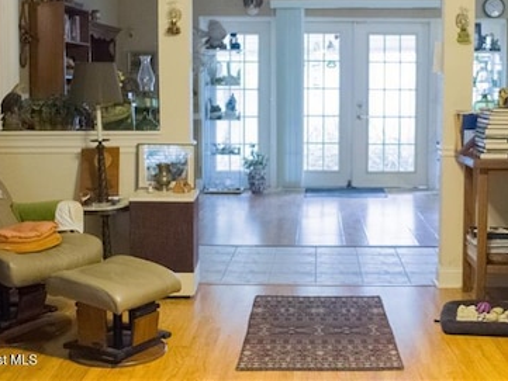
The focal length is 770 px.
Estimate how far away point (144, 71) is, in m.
6.871
